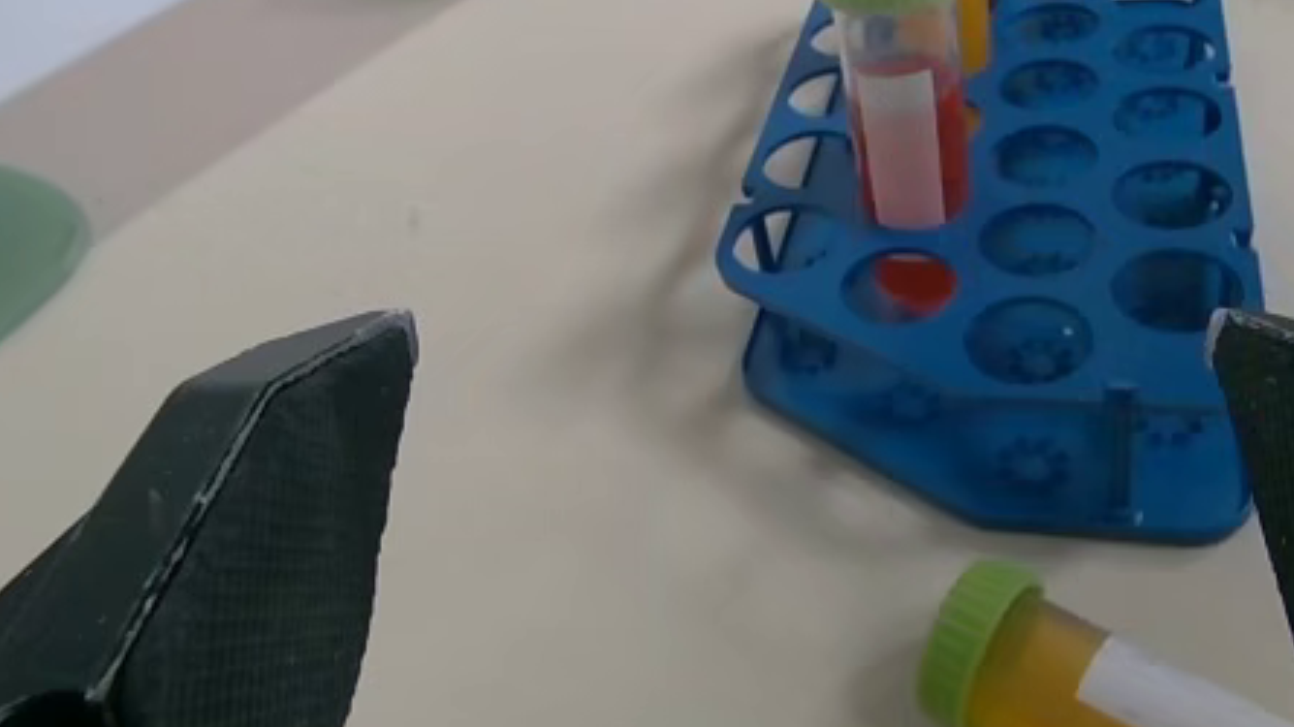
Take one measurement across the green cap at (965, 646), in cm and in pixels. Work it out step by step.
Physical span ≈ 3.2 cm
Endpoints: (930, 712), (1010, 564)
Span in the image = sqrt((1010 - 930)^2 + (712 - 564)^2) = 168 px
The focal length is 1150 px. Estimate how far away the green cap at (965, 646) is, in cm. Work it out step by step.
Depth = focal length * physical span / span in the image = 1150 * 3.2 / 168 = 21.9 cm
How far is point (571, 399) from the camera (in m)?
0.328
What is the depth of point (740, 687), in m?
0.246
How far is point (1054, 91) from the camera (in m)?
0.338
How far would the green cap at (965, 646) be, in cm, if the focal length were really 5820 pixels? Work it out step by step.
Depth = focal length * physical span / span in the image = 5820 * 3.2 / 168 = 110.9 cm
